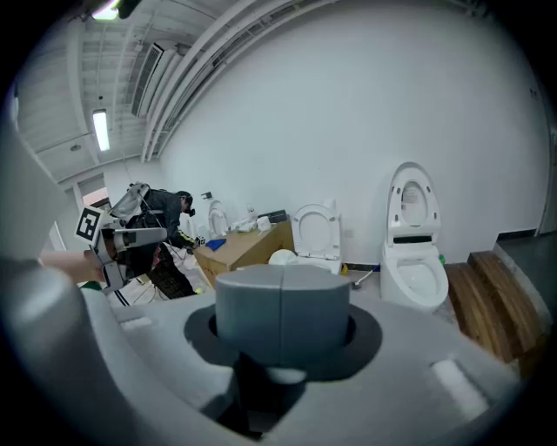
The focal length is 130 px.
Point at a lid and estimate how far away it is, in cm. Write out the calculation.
Pixel: (316, 228)
Edge pixels: (292, 231), (339, 231)
Span in the image = 339 - 292 = 47 px
Real span: about 35.4 cm
Depth = focal length * real span / span in the image = 130 * 35.4 / 47 = 97.9 cm
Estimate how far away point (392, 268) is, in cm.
66.4
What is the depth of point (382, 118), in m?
0.66
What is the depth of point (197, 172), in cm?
195.5
